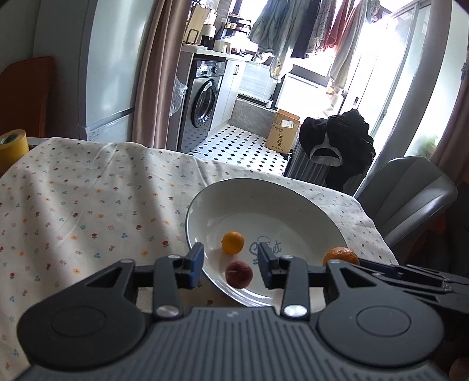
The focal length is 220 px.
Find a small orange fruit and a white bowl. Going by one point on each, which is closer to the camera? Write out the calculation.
Small orange fruit: pixel (232, 241), depth ~ 22.9 cm
White bowl: pixel (263, 190), depth ~ 31.2 cm
Compare the depths: 22.9 < 31.2
Answer: small orange fruit
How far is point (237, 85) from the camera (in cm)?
229.2
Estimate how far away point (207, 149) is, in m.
2.011
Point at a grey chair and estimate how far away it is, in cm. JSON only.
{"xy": [410, 193], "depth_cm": 69.9}
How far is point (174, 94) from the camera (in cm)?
123.6
